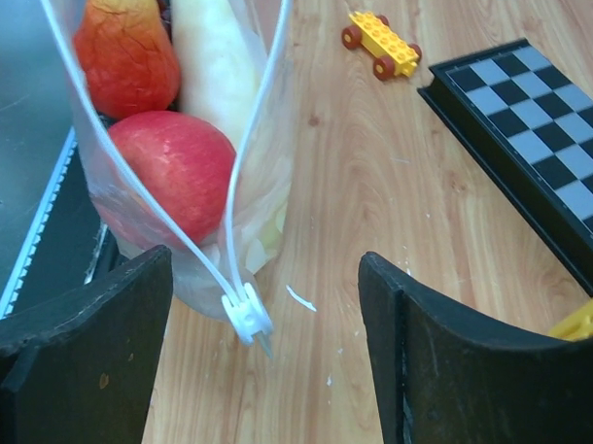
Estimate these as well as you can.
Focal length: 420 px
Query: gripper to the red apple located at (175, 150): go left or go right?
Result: I'd say left.
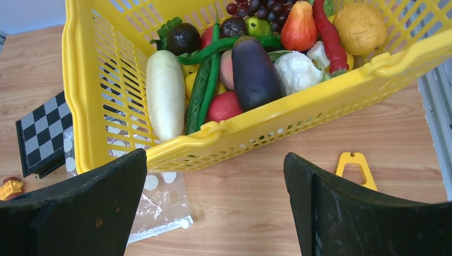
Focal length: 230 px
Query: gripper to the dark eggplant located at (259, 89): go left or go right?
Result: I'd say right.
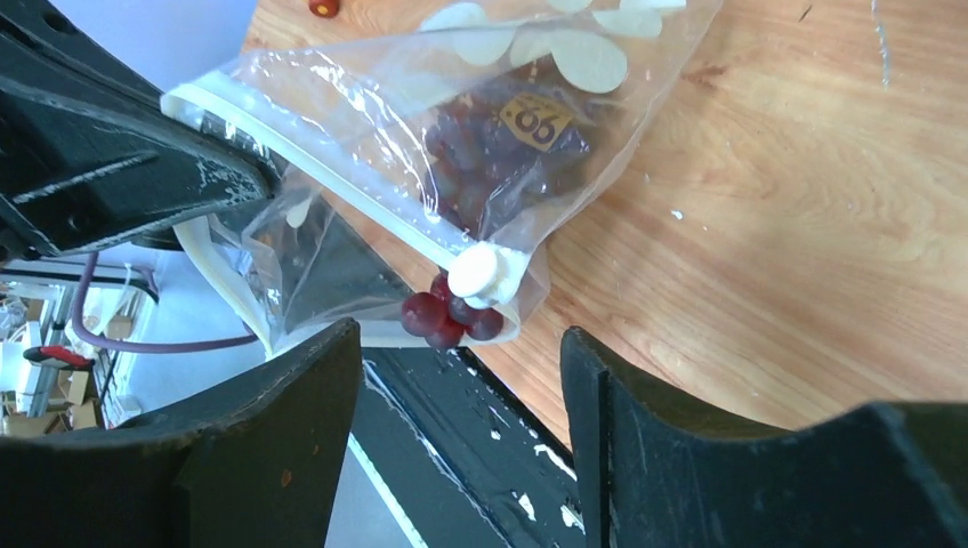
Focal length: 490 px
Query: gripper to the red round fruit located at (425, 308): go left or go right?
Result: I'd say left.
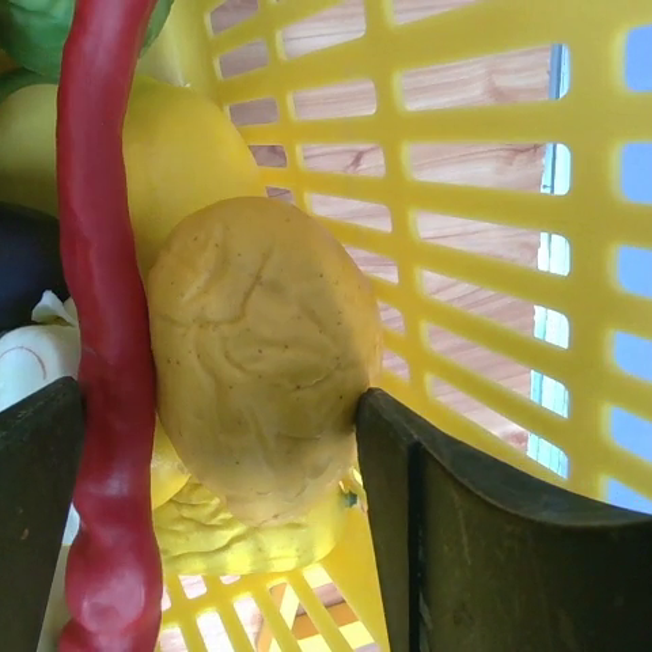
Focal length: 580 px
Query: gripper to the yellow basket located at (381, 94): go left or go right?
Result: I'd say right.
